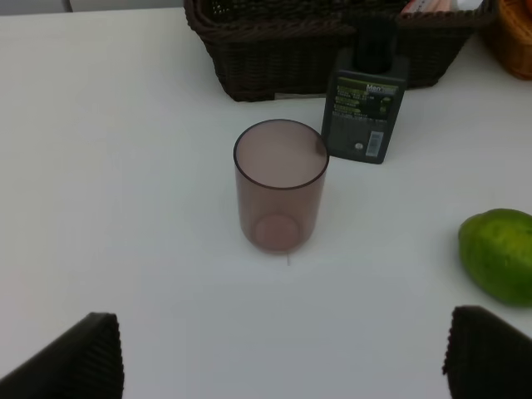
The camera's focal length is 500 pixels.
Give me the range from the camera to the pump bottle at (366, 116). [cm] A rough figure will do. About 44 centimetres.
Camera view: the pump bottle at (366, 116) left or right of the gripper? Should be right.
